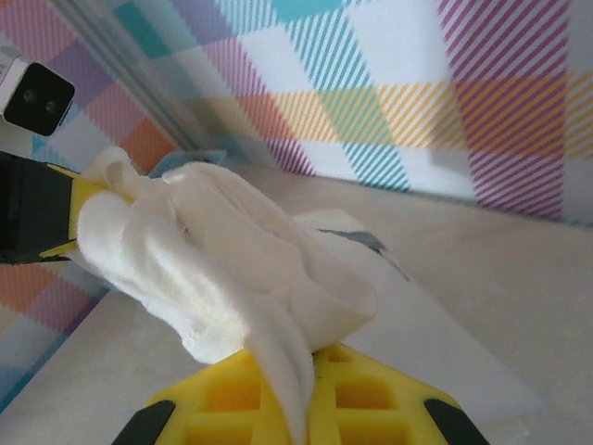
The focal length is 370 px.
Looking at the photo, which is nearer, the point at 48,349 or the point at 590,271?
the point at 590,271

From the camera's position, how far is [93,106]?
2.223ft

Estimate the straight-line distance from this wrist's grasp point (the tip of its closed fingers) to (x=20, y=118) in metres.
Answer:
0.238

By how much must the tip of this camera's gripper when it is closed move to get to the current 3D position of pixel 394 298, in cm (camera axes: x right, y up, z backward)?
(11.2, -4.7, -31.1)

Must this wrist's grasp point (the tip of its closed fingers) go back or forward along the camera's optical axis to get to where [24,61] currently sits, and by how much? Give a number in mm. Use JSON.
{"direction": "forward", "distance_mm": 124}

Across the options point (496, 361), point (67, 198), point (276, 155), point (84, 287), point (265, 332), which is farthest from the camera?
point (84, 287)

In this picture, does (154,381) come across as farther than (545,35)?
Yes

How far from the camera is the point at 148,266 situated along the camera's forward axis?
0.085 meters

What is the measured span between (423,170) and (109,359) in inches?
21.69

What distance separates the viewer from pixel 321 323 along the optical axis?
8.0cm

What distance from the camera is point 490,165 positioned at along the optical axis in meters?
0.387

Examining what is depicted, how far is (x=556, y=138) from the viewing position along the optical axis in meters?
0.321

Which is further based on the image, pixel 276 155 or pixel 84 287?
pixel 84 287

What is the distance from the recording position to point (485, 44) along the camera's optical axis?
29.2 cm

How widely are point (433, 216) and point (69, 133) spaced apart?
2.094 feet

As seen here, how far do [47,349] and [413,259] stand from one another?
0.707 m

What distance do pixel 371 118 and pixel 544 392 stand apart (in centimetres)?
32.1

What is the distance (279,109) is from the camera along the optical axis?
1.750 feet

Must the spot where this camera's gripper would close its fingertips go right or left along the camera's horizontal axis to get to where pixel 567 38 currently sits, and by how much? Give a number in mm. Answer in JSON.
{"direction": "right", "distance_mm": 195}

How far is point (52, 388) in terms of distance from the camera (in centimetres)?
60.1

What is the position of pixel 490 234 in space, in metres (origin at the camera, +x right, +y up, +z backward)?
(0.220, -0.011, -0.402)

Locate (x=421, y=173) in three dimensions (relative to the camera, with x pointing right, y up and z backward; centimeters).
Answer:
(16.4, 6.4, -46.3)

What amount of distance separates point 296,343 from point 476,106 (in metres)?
0.345

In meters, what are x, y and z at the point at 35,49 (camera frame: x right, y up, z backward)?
(-0.428, 0.290, -0.602)

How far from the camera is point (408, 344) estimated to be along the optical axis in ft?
1.193

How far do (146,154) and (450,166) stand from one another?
60.6cm

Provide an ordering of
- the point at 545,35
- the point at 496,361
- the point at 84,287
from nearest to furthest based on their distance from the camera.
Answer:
the point at 545,35 < the point at 496,361 < the point at 84,287
